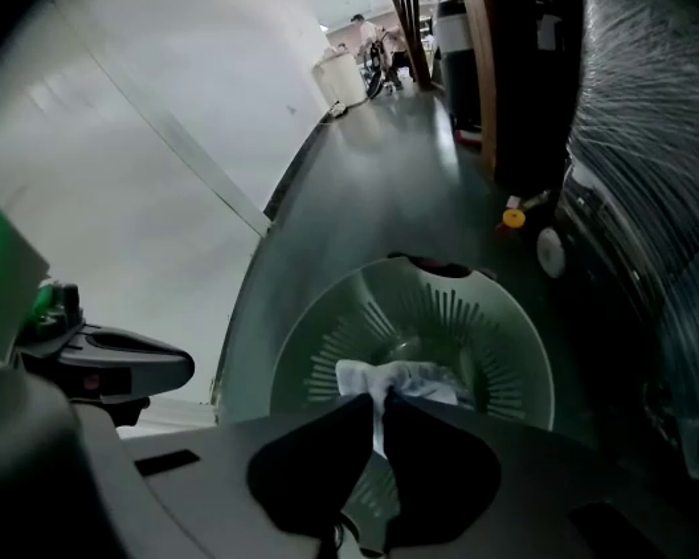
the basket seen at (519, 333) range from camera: 7 inches
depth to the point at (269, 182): 48 inches
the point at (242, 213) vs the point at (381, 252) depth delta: 13 inches
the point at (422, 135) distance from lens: 41 inches
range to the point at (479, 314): 10 inches
